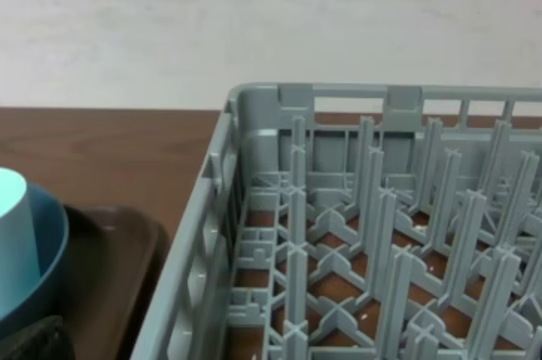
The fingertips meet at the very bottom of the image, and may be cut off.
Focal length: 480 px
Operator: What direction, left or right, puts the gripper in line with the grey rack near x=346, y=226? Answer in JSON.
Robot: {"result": "right"}
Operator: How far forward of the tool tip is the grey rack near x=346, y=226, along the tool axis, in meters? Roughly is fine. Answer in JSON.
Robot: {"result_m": 0.26}
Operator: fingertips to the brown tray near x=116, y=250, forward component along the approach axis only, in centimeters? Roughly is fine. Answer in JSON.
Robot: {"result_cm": 24}
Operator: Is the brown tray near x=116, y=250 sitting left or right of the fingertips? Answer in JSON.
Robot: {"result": "left"}
